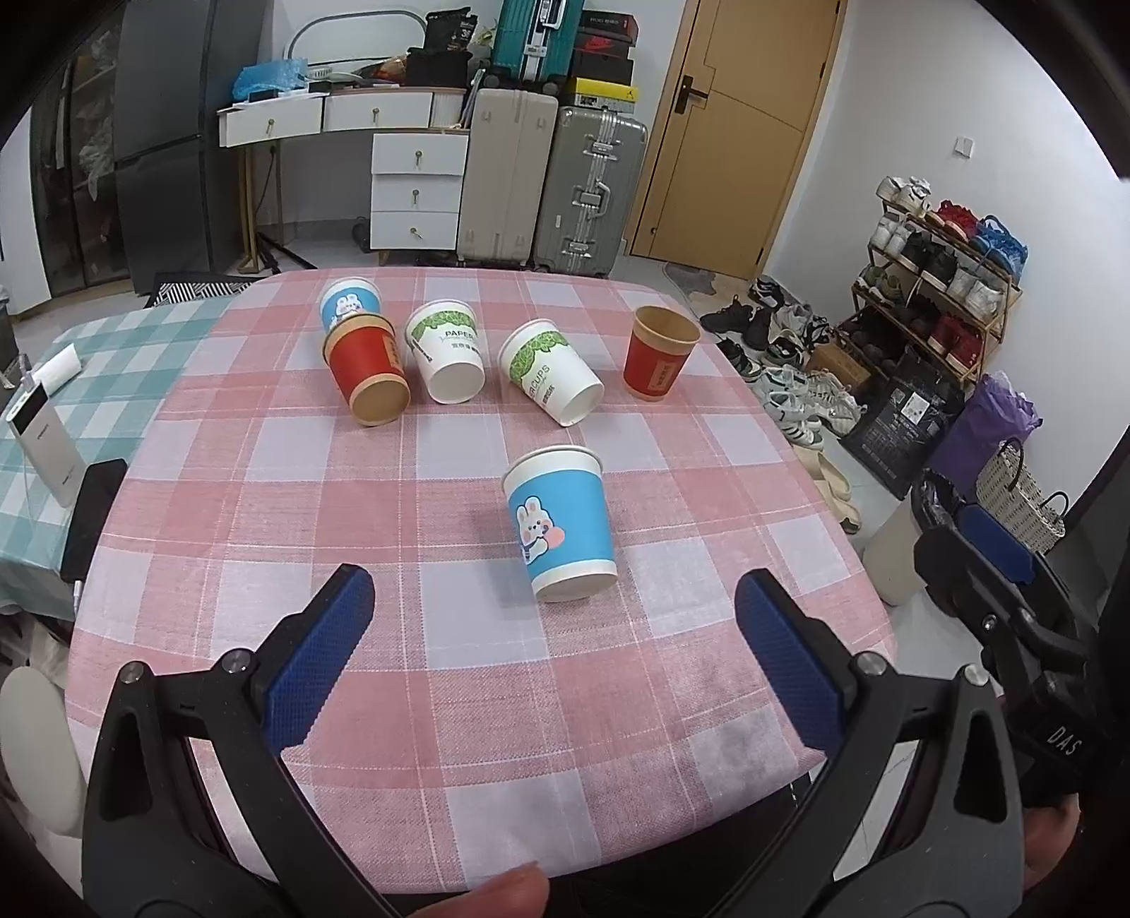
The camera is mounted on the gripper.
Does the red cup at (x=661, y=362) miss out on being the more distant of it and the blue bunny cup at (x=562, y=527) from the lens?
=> No.
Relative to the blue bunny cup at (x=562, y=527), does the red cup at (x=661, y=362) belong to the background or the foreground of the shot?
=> The background.
